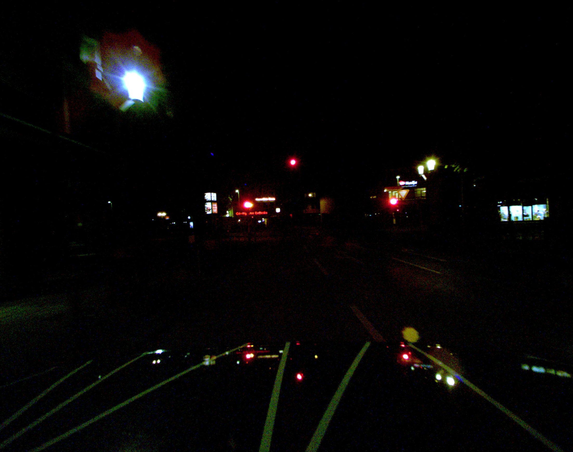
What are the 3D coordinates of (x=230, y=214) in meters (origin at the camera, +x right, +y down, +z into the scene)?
(-12.41, -2.65, 52.48)

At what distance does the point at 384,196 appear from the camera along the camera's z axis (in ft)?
136

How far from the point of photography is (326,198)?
59.4 meters

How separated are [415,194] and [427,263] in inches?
1436

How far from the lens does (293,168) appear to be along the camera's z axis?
1850cm

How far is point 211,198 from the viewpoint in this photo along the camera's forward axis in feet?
86.2

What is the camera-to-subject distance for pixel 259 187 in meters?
53.9

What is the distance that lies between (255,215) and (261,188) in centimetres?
633

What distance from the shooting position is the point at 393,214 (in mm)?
48211

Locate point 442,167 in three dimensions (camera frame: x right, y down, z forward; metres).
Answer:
(25.56, -9.72, 38.62)

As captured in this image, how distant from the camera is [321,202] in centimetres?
6147

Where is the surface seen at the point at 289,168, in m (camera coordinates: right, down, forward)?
(0.22, -4.50, 18.48)

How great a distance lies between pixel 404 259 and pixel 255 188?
1840 inches

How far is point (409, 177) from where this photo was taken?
4041 centimetres

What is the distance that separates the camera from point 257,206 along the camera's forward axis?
5386 centimetres
